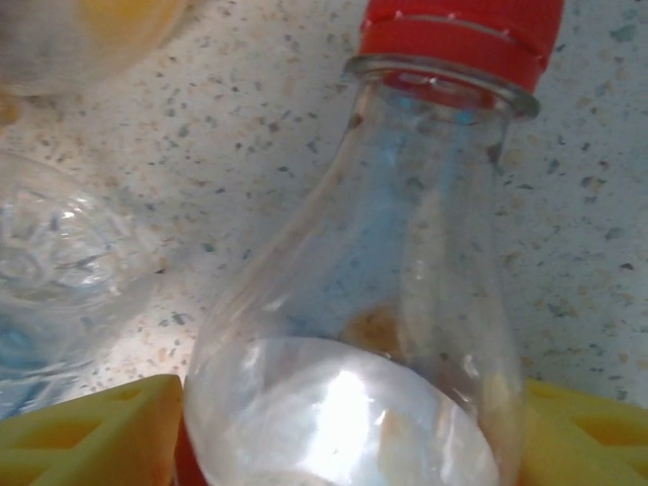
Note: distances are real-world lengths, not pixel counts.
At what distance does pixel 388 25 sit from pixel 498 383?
0.074 metres

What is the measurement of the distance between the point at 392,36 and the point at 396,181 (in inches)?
1.31

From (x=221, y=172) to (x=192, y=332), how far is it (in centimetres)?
5.1

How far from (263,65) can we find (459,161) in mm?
58

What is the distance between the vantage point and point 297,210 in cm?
11.0

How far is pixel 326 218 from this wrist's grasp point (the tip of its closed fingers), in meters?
0.042

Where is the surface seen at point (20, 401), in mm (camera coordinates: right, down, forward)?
(-118, 60, 152)

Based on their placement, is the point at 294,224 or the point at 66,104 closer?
the point at 294,224

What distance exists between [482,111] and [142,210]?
0.333ft

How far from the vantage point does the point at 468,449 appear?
0.225ft

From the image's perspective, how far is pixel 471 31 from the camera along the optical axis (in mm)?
64

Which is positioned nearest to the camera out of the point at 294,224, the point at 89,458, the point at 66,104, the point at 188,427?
the point at 89,458

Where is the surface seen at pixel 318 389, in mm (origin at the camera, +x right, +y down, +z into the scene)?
(-1, 26, 72)

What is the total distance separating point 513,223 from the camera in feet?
0.311

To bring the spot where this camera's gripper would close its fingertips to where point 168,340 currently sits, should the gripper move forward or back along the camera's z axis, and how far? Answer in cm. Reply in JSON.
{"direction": "forward", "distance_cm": 3.5}

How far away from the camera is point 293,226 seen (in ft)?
0.349

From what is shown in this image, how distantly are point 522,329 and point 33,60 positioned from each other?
168 mm

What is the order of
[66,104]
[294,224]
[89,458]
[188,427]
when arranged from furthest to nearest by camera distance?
[66,104] → [294,224] → [188,427] → [89,458]

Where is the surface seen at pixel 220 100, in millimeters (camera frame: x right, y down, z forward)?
(-30, -42, 112)

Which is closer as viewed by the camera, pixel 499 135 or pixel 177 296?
pixel 499 135

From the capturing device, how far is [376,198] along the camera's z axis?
0.313 feet

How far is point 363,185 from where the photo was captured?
9.7 cm

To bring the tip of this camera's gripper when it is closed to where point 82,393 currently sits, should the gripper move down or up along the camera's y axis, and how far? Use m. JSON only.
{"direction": "down", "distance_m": 0.019}

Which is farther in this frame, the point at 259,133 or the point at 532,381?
the point at 259,133

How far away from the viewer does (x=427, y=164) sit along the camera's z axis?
90 millimetres

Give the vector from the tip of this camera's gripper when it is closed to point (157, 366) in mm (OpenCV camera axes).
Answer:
(-57, 5, 38)

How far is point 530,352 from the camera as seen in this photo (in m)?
0.098
